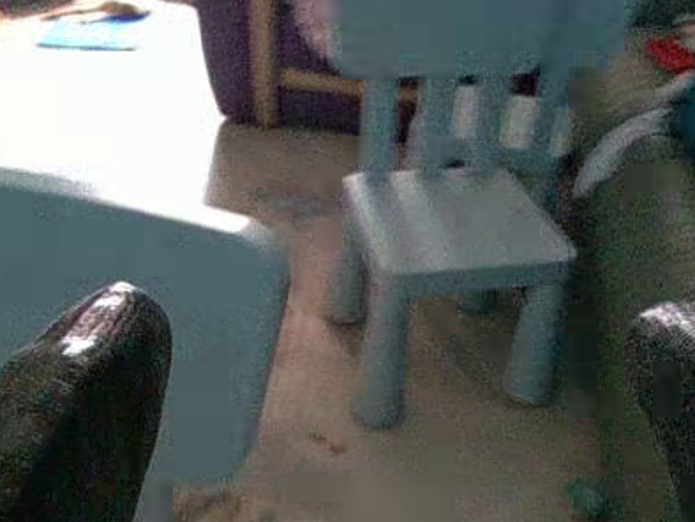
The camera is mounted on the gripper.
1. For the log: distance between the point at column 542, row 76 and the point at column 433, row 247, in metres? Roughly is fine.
0.40
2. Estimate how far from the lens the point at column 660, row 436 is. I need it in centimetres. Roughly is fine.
10
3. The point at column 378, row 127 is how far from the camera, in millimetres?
1155
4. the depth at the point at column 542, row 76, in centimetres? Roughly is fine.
122
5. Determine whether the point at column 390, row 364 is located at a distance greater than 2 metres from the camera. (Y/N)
N.
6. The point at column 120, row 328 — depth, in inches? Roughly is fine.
3
